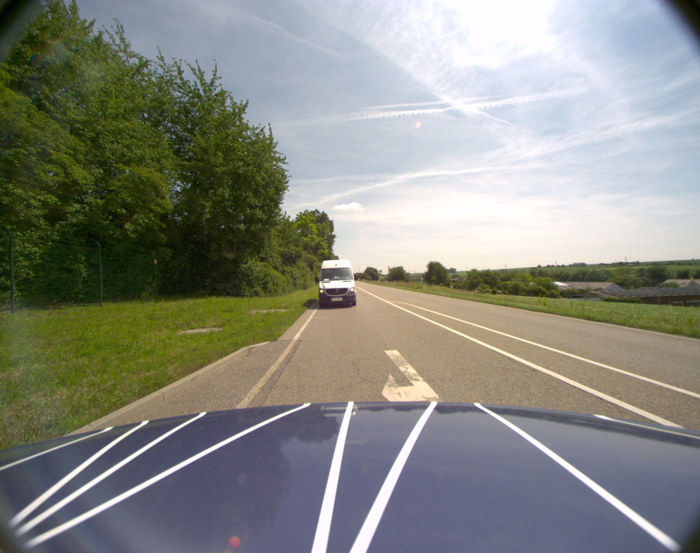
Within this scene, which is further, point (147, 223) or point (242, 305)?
point (242, 305)

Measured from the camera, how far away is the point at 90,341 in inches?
237

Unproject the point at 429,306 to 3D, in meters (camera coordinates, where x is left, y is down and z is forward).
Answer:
(-4.13, 1.45, 13.05)

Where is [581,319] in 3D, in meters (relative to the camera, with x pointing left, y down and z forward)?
(-8.01, 1.40, 8.56)

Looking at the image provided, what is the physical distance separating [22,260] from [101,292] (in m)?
3.18

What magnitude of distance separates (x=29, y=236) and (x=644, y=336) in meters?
18.9

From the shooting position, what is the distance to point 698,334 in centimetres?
710

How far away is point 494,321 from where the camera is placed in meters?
8.81

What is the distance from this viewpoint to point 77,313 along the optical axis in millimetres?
8222

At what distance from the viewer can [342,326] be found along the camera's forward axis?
8.22 m

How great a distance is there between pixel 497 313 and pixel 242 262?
15.0 m

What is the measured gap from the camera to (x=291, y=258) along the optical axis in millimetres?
26667

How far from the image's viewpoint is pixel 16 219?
795cm

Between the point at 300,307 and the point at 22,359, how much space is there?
935 centimetres

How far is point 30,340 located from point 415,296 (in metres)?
19.1

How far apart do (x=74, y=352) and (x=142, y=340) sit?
124 cm

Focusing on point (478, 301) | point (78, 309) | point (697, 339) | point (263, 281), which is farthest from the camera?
point (263, 281)

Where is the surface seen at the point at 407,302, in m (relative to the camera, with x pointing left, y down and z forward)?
(-3.46, 1.43, 15.03)

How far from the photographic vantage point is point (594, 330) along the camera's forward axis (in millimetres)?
7177

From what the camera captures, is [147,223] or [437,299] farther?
[437,299]

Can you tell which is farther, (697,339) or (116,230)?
(116,230)

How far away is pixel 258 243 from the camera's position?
17.8 metres

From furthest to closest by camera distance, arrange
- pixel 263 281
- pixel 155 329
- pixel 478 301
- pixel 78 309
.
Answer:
pixel 263 281 → pixel 478 301 → pixel 78 309 → pixel 155 329
